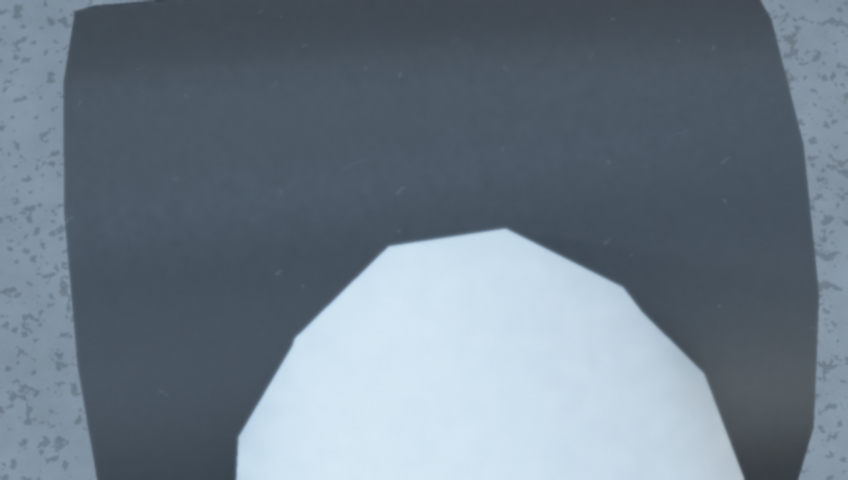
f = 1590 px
**distance from camera to the point at <201, 200>?
1. 58 millimeters
2. 121 millimeters
3. 28 millimeters
4. 250 millimeters**
4

**distance from camera to the point at <9, 169>?
1. 830 millimeters
2. 1190 millimeters**
1

**distance from camera to the point at <95, 229>?
1. 46 millimeters
2. 142 millimeters
3. 81 millimeters
4. 249 millimeters**
4

**distance from camera to the point at <355, 87>?
1. 79 millimeters
2. 43 millimeters
3. 260 millimeters
4. 143 millimeters**
3

